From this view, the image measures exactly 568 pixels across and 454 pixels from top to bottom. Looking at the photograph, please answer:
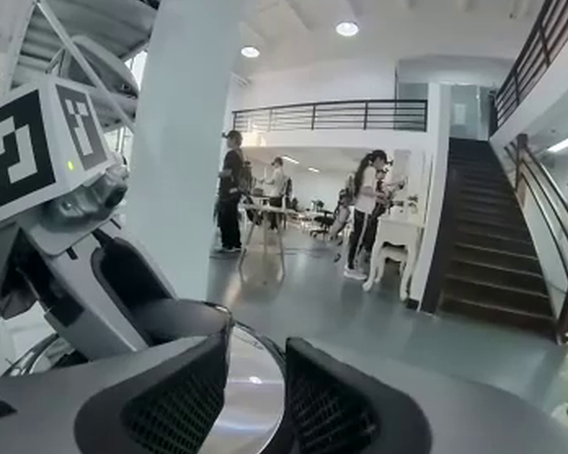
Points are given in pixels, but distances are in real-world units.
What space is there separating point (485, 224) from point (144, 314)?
373.2 centimetres

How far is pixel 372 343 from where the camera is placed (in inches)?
63.19

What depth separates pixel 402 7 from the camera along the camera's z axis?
4.899 m

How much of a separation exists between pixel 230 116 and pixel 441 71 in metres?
6.321

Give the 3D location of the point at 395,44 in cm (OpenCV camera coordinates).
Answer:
(307.2, -474.2, 540.2)

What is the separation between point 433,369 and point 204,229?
156.7cm

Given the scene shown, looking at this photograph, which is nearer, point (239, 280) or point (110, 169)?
point (110, 169)

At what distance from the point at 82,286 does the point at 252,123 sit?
7960mm

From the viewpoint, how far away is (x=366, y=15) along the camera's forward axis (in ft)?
18.037

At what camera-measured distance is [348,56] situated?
19.719ft

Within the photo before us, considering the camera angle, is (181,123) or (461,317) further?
(461,317)

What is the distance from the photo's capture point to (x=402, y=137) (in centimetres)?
552.7

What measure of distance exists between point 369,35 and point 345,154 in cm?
348.3

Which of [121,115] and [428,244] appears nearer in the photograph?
[121,115]

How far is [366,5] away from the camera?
5086 mm

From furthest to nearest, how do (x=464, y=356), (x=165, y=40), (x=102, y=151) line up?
(x=464, y=356) > (x=165, y=40) > (x=102, y=151)

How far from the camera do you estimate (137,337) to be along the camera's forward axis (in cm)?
11.7

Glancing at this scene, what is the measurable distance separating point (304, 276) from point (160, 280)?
107.13 inches

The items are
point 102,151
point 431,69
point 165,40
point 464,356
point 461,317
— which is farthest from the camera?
point 431,69

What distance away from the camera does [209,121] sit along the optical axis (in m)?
0.811

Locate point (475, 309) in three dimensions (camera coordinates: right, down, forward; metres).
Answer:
(1.775, 0.762, 1.961)

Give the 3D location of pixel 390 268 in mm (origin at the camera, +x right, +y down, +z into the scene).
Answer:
(1507, 588, 3370)

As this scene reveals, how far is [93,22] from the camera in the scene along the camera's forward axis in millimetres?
733
